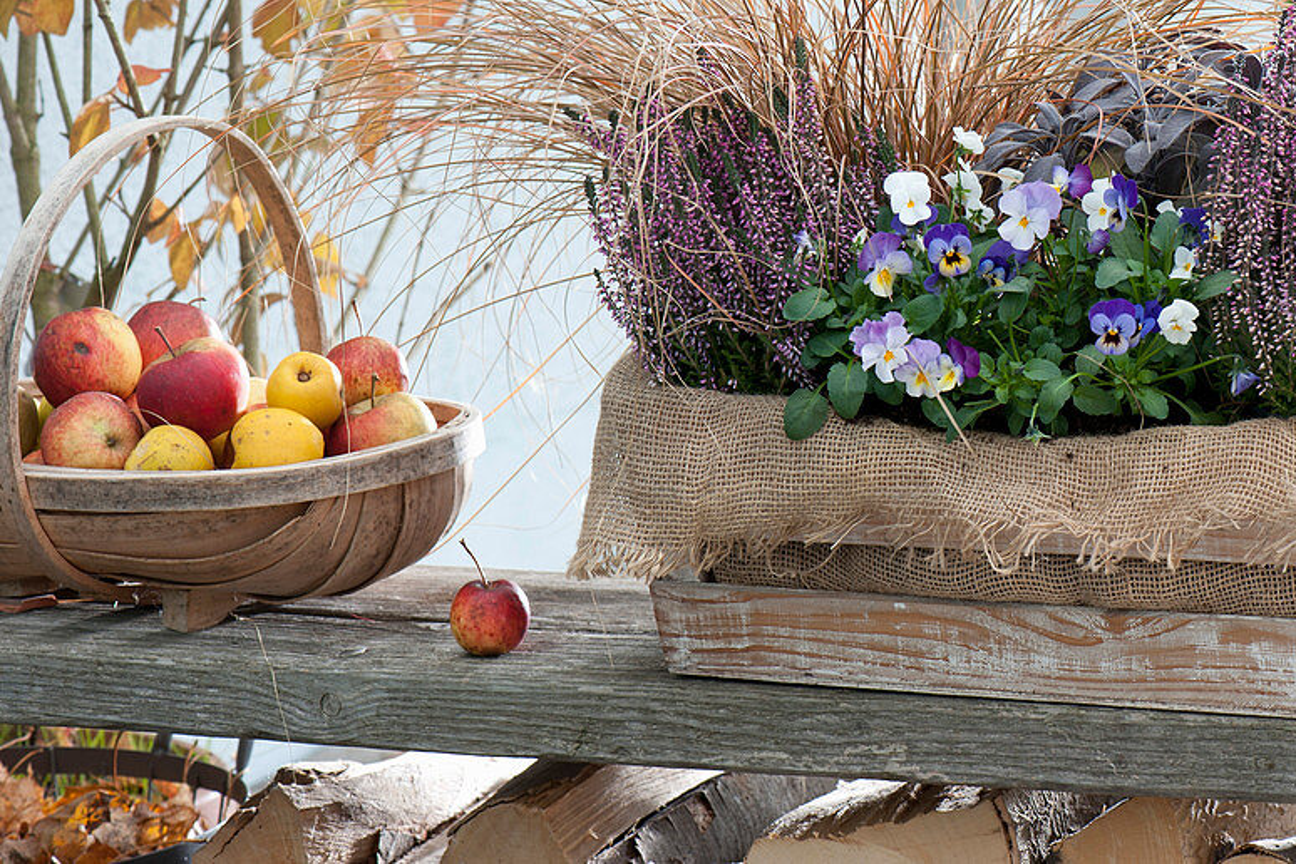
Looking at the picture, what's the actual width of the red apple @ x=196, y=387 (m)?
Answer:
0.07
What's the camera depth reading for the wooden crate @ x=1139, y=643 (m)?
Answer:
1.58
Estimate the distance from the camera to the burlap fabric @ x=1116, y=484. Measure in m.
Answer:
1.56
